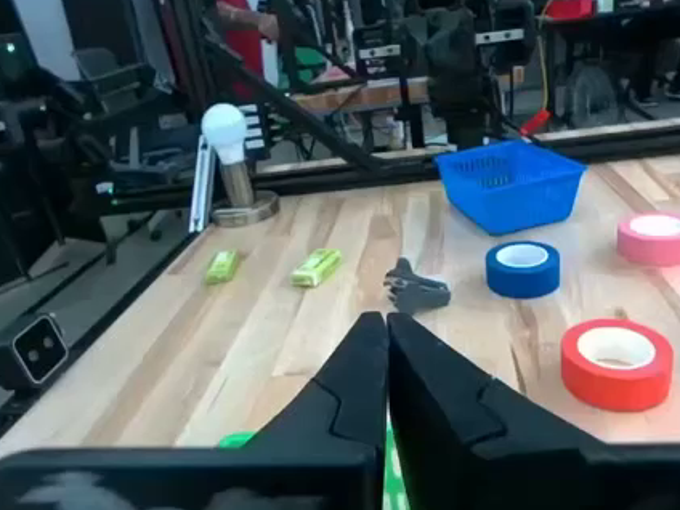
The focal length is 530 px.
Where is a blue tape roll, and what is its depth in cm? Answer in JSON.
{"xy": [525, 263], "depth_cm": 44.2}
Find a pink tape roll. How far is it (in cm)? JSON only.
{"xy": [656, 233], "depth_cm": 44.1}
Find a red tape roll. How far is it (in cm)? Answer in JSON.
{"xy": [616, 353], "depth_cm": 32.4}
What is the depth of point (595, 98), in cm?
351.5
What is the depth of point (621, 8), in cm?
337.1
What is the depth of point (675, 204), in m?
0.538
